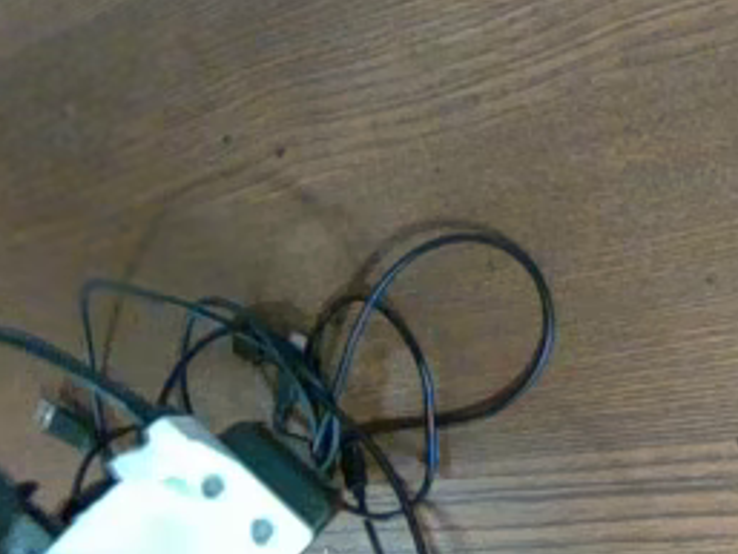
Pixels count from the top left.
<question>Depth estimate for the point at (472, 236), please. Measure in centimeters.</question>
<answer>Depth: 36.7 centimeters.</answer>
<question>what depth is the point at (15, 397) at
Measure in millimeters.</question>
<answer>530 millimeters or so.</answer>
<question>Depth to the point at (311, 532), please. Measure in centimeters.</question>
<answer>It's about 28.3 centimeters away.</answer>
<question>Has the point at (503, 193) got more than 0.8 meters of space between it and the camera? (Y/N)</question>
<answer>N.</answer>
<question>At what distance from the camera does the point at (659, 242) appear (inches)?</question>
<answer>Close to 12.8 inches.</answer>
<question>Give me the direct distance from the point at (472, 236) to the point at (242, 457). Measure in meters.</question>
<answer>It comes to 0.133 meters.</answer>
